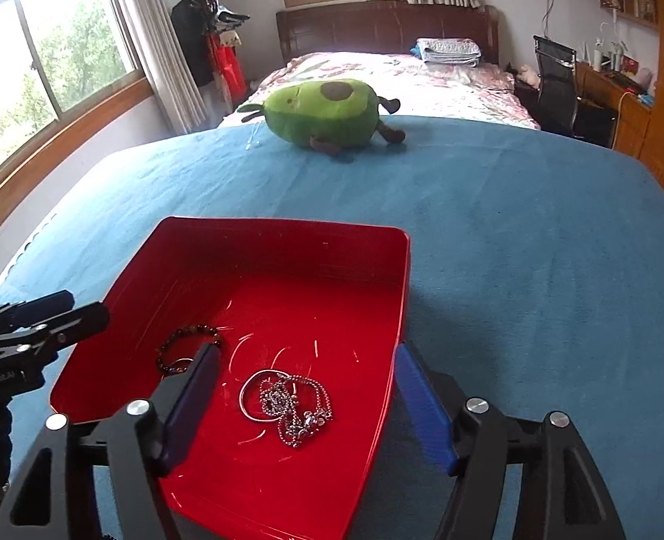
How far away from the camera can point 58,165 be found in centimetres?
99.2

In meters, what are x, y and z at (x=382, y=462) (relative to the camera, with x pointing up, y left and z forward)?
(-0.132, -0.037, 0.180)

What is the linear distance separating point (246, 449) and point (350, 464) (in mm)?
77

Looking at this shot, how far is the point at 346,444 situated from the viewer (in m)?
0.192

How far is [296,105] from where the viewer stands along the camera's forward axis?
1.341 ft

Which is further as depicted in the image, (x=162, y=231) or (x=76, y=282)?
(x=76, y=282)

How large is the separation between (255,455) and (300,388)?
0.209ft

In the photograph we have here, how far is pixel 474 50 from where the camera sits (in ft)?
5.004

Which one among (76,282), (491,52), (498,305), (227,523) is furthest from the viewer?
(491,52)

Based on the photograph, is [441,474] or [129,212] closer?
[441,474]

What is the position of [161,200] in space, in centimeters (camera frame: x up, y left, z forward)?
(11.6, 28.2, 44.5)

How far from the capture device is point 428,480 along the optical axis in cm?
16.6

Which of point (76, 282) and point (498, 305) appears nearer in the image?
point (498, 305)

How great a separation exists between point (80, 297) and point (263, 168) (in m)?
0.336

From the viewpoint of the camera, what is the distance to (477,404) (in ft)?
0.246

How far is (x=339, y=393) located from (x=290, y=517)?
0.102 meters

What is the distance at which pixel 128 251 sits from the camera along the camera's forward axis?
368 millimetres

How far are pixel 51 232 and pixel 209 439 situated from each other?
644 mm

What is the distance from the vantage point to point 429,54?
63.80 inches

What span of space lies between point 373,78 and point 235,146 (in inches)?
62.39

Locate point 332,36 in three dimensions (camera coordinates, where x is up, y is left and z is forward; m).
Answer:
(1.898, -0.044, 1.984)

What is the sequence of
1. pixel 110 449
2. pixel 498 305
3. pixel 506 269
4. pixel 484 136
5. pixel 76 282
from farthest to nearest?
1. pixel 484 136
2. pixel 76 282
3. pixel 506 269
4. pixel 498 305
5. pixel 110 449

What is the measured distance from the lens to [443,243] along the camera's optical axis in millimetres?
299
